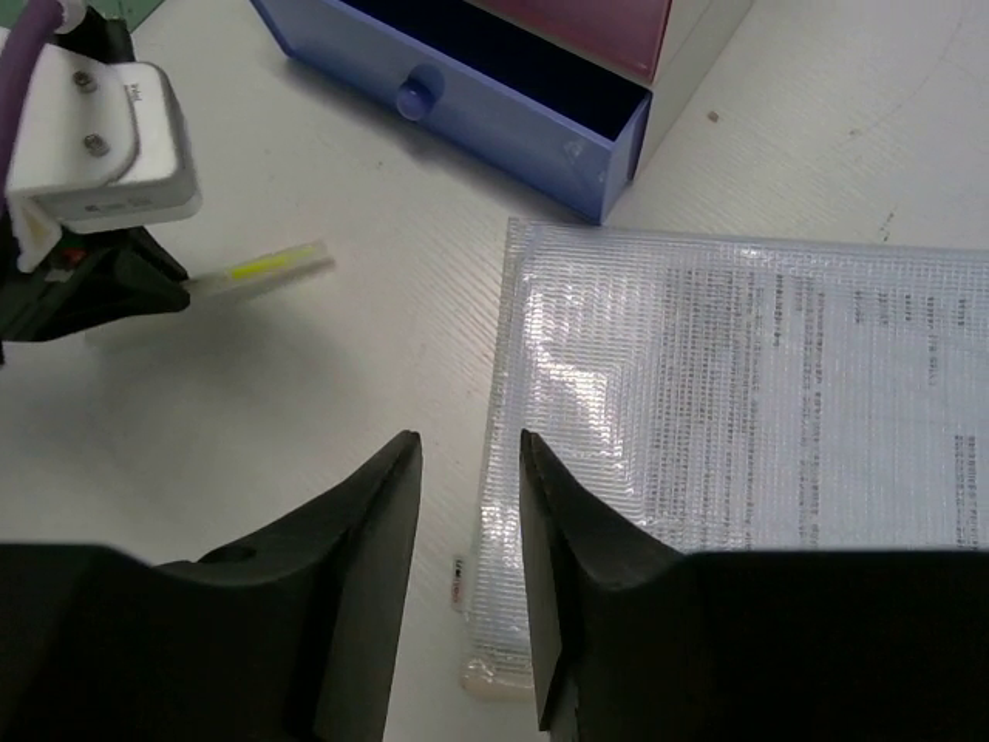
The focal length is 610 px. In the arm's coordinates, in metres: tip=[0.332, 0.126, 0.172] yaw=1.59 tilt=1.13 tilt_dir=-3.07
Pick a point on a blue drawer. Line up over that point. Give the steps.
Blue drawer: pixel (530, 107)
Going straight down, the gripper lands at: (514, 487)
Error right in the image ≈ 0.012 m
Error up in the image ≈ 0.155 m
Image right, in the arm's axes = (cos(yaw), sin(yaw)) = (cos(1.59), sin(1.59)) = (-0.019, 1.000)
Image up, in the arm's axes = (-sin(yaw), cos(yaw)) = (-1.000, -0.019)
Move = error right × image right + error up × image up = 0.012 × (-0.019, 1.000) + 0.155 × (-1.000, -0.019) = (-0.155, 0.009) m
Target = tip + move = (0.332, 0.126) + (-0.155, 0.009) = (0.177, 0.135) m
Length of the move = √((-0.155)² + 0.009²) = 0.155 m
Lined up to begin with (within 0.02 m)? 0.155 ≥ 0.02, so no
